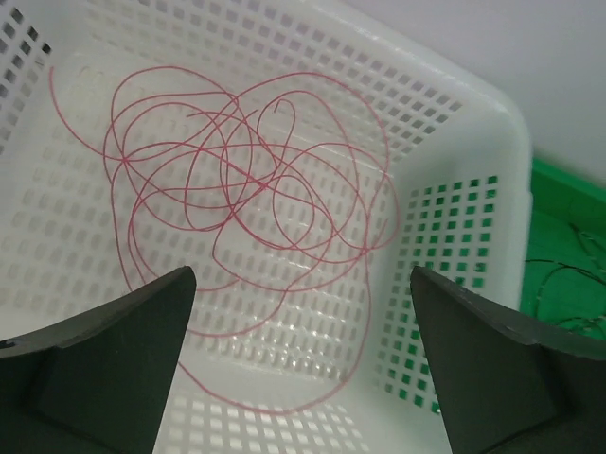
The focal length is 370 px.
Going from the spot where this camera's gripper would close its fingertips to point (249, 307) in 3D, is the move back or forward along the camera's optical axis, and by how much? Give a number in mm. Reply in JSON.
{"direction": "forward", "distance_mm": 123}

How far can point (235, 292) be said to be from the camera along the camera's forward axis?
27.0 cm

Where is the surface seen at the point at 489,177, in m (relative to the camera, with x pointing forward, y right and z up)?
(0.255, 0.127, 0.038)

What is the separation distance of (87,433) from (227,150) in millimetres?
231

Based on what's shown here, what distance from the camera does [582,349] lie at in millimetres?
68

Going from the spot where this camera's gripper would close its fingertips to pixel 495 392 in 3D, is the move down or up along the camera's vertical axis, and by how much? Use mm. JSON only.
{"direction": "down", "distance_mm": 19}

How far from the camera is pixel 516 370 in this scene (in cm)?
7.6

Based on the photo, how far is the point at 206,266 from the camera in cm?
26.7

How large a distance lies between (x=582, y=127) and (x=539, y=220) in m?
0.122

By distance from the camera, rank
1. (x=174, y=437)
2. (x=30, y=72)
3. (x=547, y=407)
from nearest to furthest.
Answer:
(x=547, y=407) → (x=174, y=437) → (x=30, y=72)

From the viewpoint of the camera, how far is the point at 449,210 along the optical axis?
274mm

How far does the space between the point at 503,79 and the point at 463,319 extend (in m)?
0.220

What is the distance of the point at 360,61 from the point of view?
239 mm

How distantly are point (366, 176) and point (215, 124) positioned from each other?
0.428 ft

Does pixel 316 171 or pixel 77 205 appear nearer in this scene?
pixel 77 205

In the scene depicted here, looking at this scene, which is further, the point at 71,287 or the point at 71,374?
the point at 71,287

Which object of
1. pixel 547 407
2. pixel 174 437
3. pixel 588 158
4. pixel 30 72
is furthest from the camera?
pixel 588 158

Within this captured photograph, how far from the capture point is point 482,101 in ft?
0.810

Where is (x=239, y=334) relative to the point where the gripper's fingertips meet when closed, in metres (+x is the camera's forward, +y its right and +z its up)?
(0.118, -0.046, -0.056)

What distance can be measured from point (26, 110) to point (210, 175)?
0.406 ft

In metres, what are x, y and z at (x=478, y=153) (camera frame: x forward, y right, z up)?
(0.263, 0.123, 0.056)

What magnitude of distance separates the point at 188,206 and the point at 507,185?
220 mm

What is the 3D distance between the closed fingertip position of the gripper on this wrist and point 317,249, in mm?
146

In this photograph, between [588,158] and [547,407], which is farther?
[588,158]

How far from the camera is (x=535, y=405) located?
7.0 cm

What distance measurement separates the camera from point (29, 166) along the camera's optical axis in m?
0.243

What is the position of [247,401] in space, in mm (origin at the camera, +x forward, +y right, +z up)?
(247, -38, -113)
